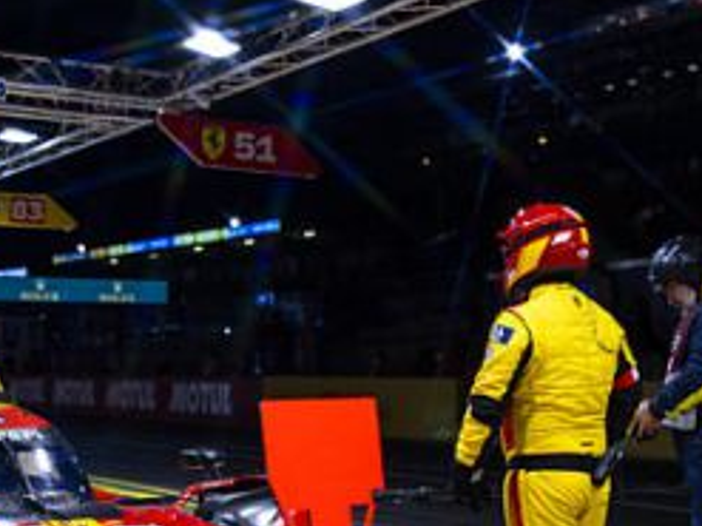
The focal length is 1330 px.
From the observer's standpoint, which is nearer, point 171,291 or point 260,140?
point 260,140

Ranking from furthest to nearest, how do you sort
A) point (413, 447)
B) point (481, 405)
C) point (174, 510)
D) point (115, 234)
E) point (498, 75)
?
point (115, 234)
point (498, 75)
point (413, 447)
point (174, 510)
point (481, 405)

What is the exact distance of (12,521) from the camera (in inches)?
215

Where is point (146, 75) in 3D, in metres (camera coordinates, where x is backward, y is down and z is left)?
(-21.92, -3.09, 3.38)

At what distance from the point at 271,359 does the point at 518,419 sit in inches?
1268

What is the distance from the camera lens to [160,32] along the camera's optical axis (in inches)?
798

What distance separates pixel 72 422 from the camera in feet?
110

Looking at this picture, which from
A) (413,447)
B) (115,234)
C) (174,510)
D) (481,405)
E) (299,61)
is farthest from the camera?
(115,234)

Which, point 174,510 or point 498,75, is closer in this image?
point 174,510

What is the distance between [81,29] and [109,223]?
92.8ft

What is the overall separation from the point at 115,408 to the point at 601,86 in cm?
1651

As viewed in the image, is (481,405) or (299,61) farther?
(299,61)

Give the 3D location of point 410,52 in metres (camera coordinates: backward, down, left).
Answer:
(-36.82, -5.81, -1.64)

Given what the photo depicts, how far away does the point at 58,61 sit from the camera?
814 inches

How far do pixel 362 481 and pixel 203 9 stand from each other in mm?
15118

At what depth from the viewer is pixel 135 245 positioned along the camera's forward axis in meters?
52.4

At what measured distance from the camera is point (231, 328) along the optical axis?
46386mm

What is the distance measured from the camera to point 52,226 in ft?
87.8

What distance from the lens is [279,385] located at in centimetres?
2854

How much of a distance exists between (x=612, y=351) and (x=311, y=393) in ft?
73.1

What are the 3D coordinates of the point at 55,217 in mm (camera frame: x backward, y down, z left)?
(-26823, -917, 5973)

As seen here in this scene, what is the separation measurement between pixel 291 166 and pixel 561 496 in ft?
51.8

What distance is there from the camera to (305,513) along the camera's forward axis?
205 inches
